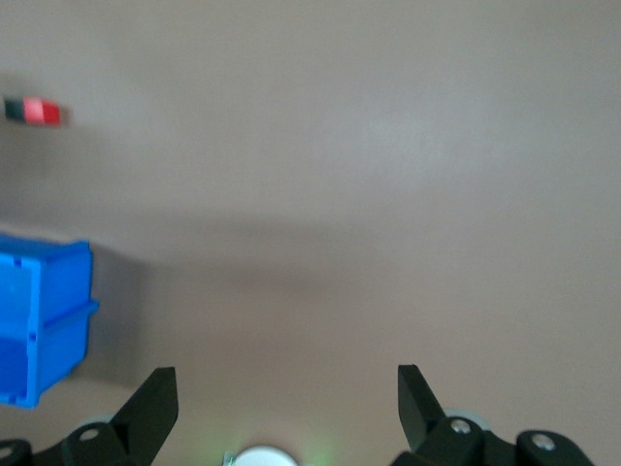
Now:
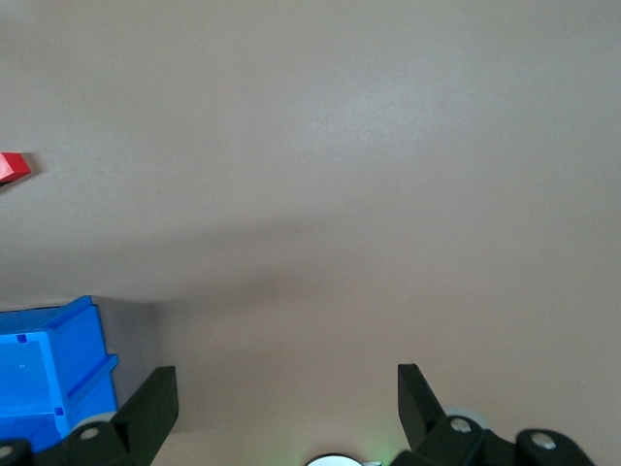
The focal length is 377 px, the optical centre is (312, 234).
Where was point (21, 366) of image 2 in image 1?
[11, 289]
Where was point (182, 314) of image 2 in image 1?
[167, 280]
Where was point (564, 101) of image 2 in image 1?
[567, 175]
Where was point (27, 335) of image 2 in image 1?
[23, 261]
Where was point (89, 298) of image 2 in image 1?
[88, 244]
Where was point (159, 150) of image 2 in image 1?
[185, 126]
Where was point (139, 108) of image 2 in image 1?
[177, 83]
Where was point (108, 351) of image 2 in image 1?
[91, 296]
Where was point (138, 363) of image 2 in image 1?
[115, 314]
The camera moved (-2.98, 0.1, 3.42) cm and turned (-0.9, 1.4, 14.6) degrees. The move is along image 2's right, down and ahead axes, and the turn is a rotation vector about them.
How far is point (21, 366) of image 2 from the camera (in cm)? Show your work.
Same point in image 1: (11, 289)
Lens distortion: small
Without the rotation = (11, 289) rotated by (0.9, -1.4, -14.6) degrees = (20, 360)
Disparity in y = 360 - 366 = -6 px, too small to triangulate
Depth by eye ≈ 67.1 cm
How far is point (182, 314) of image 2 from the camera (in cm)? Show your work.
Same point in image 1: (167, 280)
Lens distortion: small
Without the rotation = (167, 280) rotated by (0.9, -1.4, -14.6) degrees = (173, 311)
Disparity in x = 173 - 182 = -9 px, too small to triangulate
Depth by eye ≈ 66.4 cm
